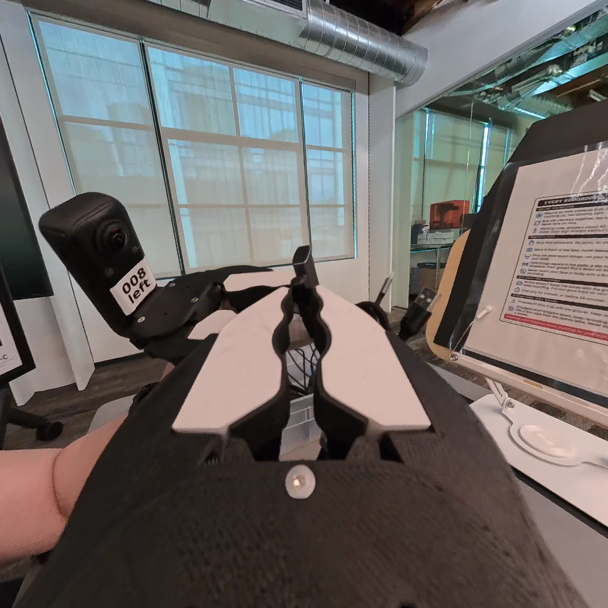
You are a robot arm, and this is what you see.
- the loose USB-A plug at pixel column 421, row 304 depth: 162mm
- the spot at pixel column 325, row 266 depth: 3414mm
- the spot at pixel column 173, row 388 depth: 74mm
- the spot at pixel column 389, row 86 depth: 2923mm
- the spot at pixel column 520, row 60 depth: 2605mm
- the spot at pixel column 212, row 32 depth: 2265mm
